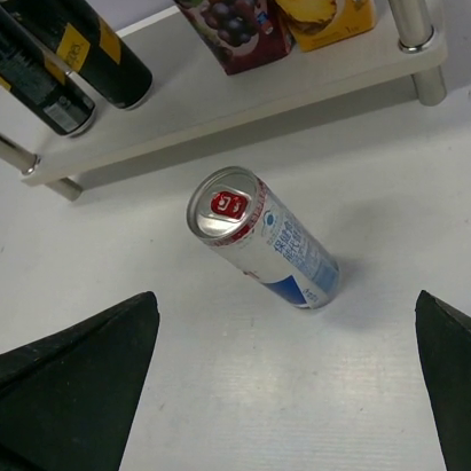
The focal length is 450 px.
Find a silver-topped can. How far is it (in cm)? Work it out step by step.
Pixel: (236, 216)
Edge pixels: (243, 270), (290, 212)
Size in pixels = √((290 - 243)² + (270 - 212)²) = 75 px
Physical size ≈ 4.8 cm
Distance from the camera = focal length × physical size / size in pixels = 450 × 4.8 / 75 = 28.8 cm
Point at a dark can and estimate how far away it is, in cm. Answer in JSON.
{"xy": [45, 6], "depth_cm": 38.1}
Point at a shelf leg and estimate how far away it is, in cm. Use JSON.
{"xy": [407, 0], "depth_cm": 31.3}
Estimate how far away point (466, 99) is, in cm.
38.5
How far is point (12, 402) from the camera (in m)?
0.075
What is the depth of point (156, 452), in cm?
37.3
